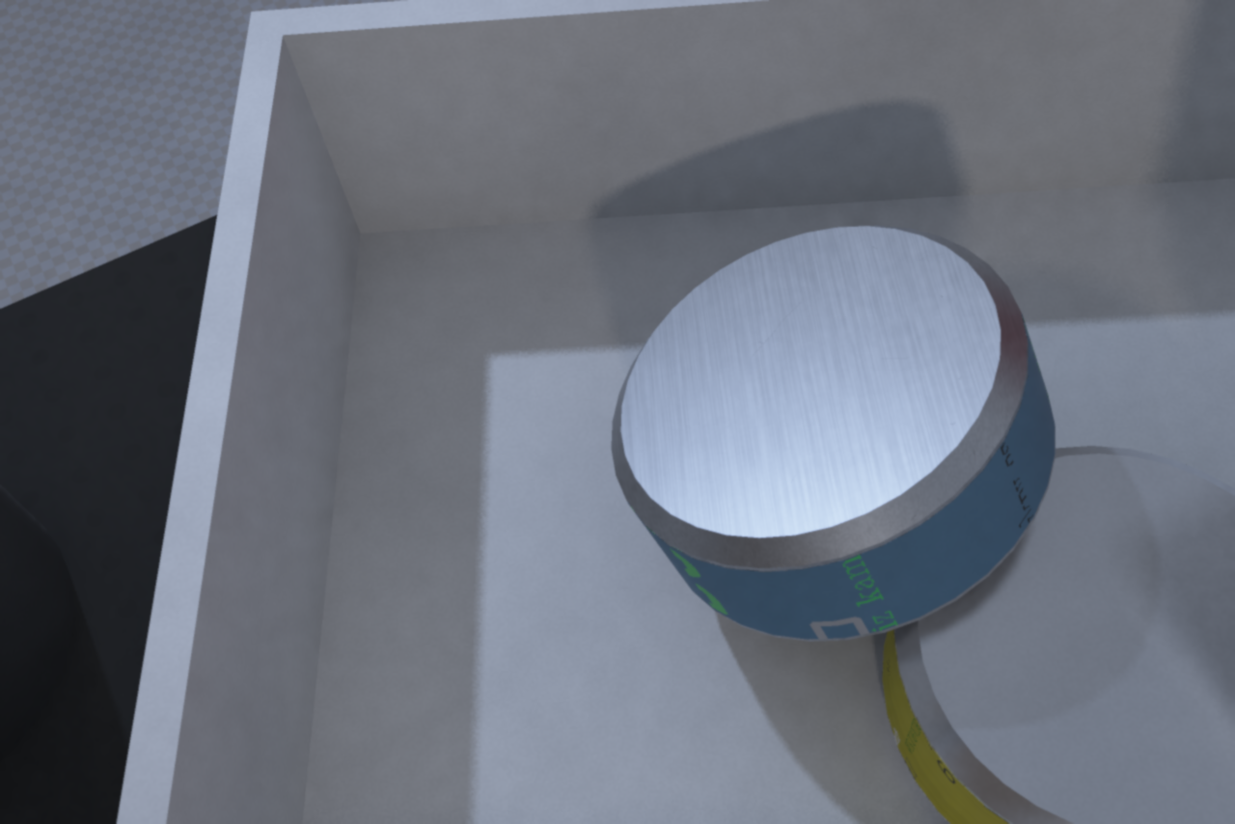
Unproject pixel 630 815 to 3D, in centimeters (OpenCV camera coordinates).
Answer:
(0.3, 8.4, 28.3)

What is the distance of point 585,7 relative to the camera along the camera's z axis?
0.30m

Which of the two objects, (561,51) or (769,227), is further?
(769,227)

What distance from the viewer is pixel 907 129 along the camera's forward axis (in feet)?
1.10

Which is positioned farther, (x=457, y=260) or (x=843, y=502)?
(x=457, y=260)

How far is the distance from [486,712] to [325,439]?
76 mm

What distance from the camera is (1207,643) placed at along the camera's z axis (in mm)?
256

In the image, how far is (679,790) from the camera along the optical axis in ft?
0.94

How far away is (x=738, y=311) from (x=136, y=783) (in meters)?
0.14

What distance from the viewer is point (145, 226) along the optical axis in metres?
1.19

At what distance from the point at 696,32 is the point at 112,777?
0.687 feet

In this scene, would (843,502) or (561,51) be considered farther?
(561,51)

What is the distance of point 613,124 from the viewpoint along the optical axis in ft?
1.09

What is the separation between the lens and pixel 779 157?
1.124 ft

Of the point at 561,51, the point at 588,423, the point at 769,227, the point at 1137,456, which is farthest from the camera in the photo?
the point at 769,227

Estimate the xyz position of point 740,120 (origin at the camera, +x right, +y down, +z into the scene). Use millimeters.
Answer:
(30, -71, 331)

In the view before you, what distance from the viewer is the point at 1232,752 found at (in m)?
0.25

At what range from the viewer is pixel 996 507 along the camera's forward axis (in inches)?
9.74

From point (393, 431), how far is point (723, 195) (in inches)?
4.13

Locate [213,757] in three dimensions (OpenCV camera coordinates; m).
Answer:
(-0.071, 0.061, 0.239)

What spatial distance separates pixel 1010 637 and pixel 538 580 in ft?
0.35

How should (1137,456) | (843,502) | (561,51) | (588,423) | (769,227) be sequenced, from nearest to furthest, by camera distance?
(843,502) < (1137,456) < (561,51) < (588,423) < (769,227)

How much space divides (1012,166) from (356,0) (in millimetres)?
1084
